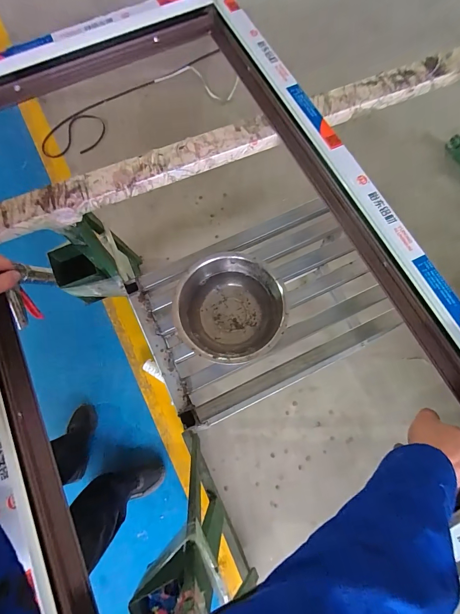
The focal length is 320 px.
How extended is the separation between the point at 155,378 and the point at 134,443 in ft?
0.828

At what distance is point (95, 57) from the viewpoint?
0.678 metres

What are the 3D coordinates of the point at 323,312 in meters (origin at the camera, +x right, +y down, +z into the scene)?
(0.186, 0.010, 0.624)

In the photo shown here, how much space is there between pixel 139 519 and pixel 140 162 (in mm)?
1169

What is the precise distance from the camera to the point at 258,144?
0.634 metres

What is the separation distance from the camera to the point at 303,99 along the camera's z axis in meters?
0.578

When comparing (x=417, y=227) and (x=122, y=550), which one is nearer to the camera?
(x=122, y=550)

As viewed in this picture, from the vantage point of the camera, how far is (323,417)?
4.018ft

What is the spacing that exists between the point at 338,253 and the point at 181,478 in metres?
0.984

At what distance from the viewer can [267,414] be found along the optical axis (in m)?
1.230

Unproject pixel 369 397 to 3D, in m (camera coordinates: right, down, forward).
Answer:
(0.553, 0.359, 1.254)

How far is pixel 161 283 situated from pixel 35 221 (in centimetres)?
25.5

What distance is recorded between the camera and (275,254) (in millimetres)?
662

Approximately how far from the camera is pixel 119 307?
1.339 meters

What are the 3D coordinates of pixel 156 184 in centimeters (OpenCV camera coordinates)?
(-14.3, -24.0, 61.7)

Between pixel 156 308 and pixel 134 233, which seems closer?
pixel 156 308

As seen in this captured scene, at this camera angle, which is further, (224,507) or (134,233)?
(134,233)

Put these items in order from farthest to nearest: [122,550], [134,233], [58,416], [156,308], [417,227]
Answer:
[417,227] → [134,233] → [58,416] → [122,550] → [156,308]

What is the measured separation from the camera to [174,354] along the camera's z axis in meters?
0.596

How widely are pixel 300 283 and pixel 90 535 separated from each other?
78.4cm

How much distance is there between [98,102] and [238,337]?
1.841 meters

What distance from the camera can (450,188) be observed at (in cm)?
160.7

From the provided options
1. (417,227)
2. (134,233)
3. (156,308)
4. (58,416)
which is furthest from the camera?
(417,227)
